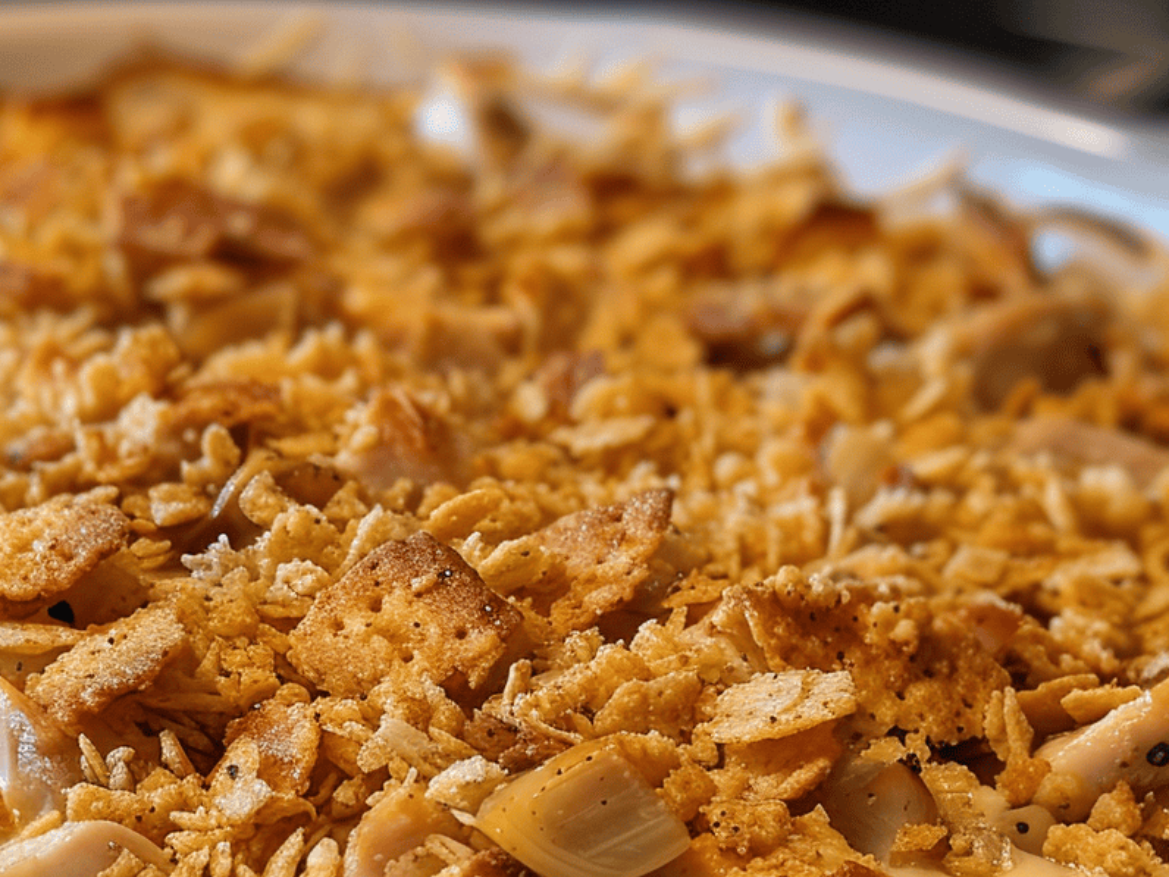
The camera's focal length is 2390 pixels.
Taking depth into account, the point at (24, 738) and the sliced onion @ (585, 820) are 7.0 centimeters apart.
The range from the camera to the sliced onion @ (585, 820) is 27.3 centimeters.
From the lens, the point at (627, 673) is about 29.3 centimeters away.
The point at (269, 633) sits 30.1 centimeters from the camera.
Measured from the camera, the point at (24, 738) is 29.0 centimeters away.
Measured from the camera, the point at (978, 645) is 31.3 centimeters away.
A string stretched from the point at (627, 673) to the point at (269, 633) would measure 4.6 centimeters.
